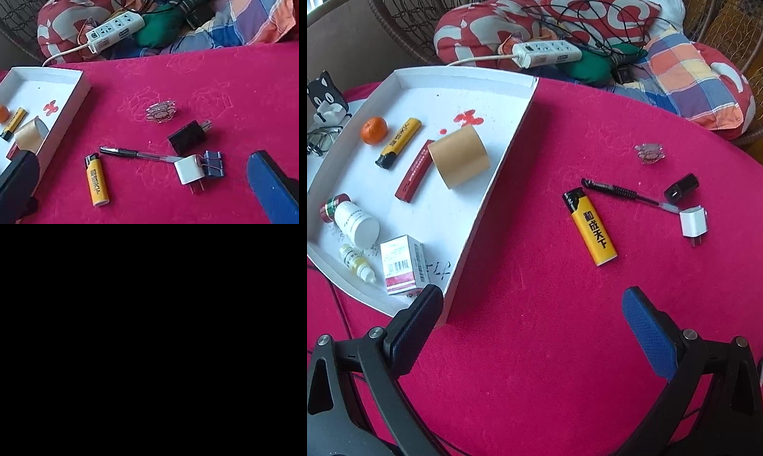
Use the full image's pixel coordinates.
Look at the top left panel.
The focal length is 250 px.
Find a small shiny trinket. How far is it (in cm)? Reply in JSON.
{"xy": [160, 111], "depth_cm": 34.7}
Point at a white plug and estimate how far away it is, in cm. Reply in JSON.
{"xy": [189, 170], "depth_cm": 26.5}
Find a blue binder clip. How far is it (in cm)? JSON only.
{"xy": [213, 163], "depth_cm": 27.5}
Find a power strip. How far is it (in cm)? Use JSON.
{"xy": [115, 30], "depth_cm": 53.4}
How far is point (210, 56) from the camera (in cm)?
40.7
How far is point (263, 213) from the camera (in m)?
0.220
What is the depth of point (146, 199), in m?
0.288
